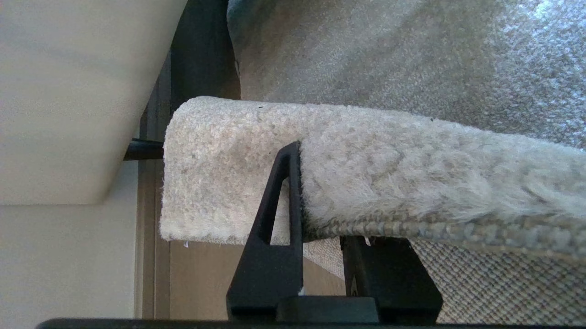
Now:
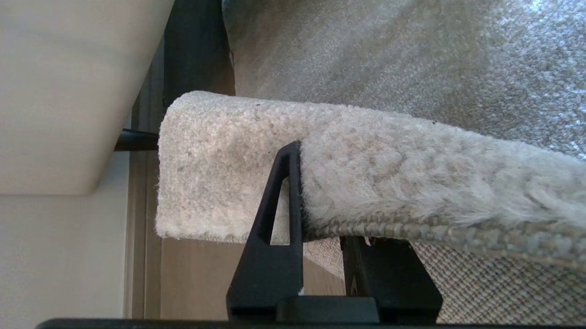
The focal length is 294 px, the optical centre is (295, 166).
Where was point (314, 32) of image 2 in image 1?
[318, 41]
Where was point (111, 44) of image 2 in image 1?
[119, 59]
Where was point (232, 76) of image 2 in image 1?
[238, 86]
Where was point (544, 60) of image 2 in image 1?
[549, 67]
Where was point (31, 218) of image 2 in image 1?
[43, 227]
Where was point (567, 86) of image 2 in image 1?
[573, 93]
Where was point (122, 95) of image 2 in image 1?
[131, 107]
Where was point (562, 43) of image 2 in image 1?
[567, 50]
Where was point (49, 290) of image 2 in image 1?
[61, 299]
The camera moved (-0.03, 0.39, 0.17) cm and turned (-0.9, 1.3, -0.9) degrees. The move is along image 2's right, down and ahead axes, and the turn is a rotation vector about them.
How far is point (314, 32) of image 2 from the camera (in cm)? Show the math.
Match in image 1: (318, 41)
Lens distortion: small
Without the rotation = (318, 41) rotated by (0.9, -1.3, 0.9) degrees = (313, 36)
Parallax in y = 36 - 32 = 4 px, too small to triangulate
Estimated depth ~ 34.0 cm
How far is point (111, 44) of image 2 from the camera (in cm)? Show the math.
Match in image 1: (119, 59)
Lens distortion: small
Without the rotation = (119, 59) rotated by (0.9, -1.3, 0.9) degrees = (111, 49)
Parallax in y = 49 - 44 = 5 px, too small to triangulate
Estimated depth ~ 26.2 cm
